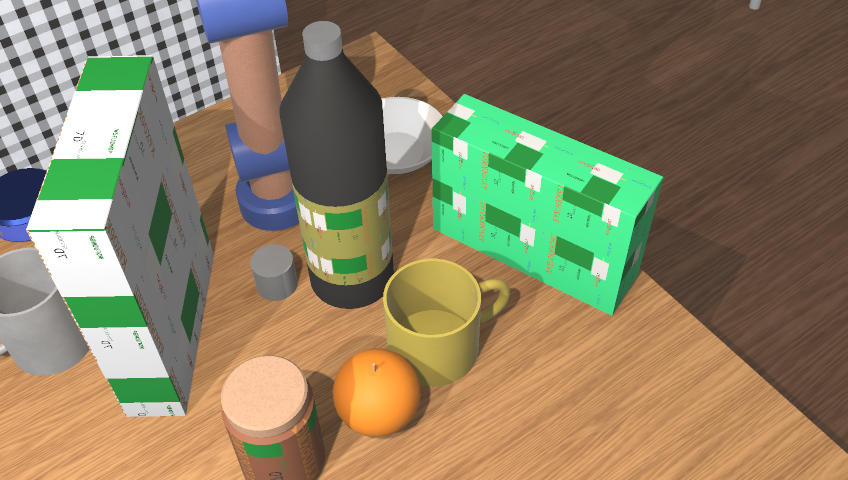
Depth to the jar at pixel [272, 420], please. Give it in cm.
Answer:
72.0 cm
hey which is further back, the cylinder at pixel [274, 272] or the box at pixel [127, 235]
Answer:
the cylinder
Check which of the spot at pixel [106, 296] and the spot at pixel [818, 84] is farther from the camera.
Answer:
the spot at pixel [818, 84]
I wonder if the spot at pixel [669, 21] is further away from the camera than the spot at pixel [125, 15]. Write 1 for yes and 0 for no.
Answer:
1
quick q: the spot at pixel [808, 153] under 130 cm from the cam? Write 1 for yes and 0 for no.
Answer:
0
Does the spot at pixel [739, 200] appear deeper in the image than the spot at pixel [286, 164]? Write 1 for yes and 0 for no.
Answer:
1
